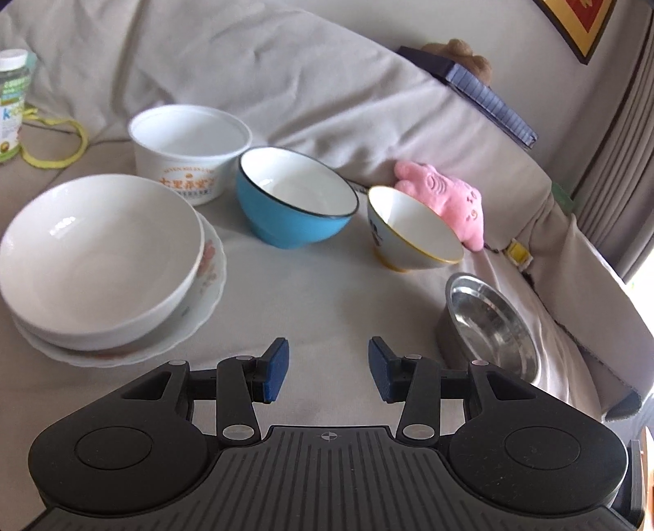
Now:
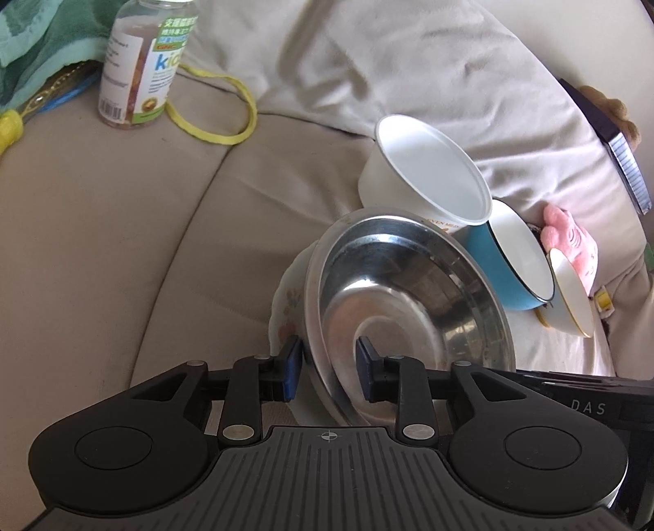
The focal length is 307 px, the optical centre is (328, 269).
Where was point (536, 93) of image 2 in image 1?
[337, 52]
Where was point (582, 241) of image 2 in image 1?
[448, 186]
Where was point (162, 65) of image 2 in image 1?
[7, 116]
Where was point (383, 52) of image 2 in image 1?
[180, 65]
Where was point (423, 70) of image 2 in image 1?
[217, 69]
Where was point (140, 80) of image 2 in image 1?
out of view
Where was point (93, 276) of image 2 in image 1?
out of view
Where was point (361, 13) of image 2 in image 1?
[159, 40]
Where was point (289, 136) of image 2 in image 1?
[106, 153]
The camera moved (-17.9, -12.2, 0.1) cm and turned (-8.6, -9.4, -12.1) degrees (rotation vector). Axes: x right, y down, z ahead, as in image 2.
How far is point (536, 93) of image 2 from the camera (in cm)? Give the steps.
Match in image 1: (337, 52)
Lens distortion: too large to triangulate
Estimated depth ≈ 35.3 cm
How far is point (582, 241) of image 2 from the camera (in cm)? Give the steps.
Match in image 1: (448, 186)
Lens distortion: too large to triangulate
Estimated depth ≈ 48.5 cm
